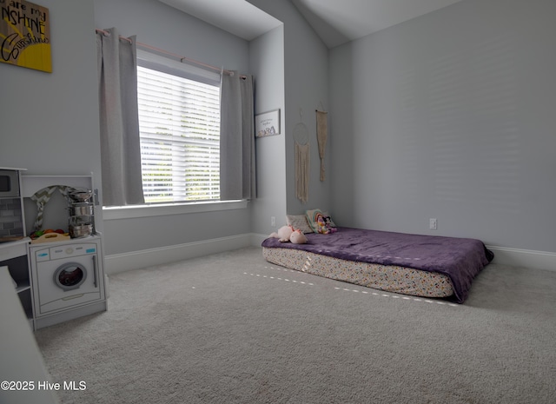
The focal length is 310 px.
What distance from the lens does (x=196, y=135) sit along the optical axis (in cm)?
369

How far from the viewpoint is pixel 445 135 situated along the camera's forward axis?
11.1 ft

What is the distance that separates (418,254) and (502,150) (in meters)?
1.49

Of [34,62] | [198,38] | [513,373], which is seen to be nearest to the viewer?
[513,373]

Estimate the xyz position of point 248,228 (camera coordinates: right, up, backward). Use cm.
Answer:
(-41, -38, -434)

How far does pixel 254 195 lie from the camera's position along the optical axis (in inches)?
164

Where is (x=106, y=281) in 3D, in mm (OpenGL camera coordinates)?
(-1231, -567, -2191)

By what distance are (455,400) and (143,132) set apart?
3283 mm

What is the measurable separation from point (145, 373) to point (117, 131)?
226 centimetres

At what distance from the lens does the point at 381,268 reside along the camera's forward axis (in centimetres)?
249

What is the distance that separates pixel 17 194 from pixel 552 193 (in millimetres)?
4277

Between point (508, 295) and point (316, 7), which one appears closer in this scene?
point (508, 295)

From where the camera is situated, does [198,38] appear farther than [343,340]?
Yes

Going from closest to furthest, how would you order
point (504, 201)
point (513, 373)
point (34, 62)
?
point (513, 373) < point (34, 62) < point (504, 201)

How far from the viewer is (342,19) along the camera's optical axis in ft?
12.3

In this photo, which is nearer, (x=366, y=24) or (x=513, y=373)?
(x=513, y=373)

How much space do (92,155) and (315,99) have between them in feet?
9.51

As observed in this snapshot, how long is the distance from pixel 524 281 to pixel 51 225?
371cm

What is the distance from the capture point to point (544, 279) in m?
2.60

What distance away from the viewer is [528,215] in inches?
115

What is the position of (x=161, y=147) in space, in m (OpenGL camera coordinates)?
(-1.29, 0.60, -3.36)

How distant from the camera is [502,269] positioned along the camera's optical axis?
2.89 meters

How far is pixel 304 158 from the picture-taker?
3.99 metres
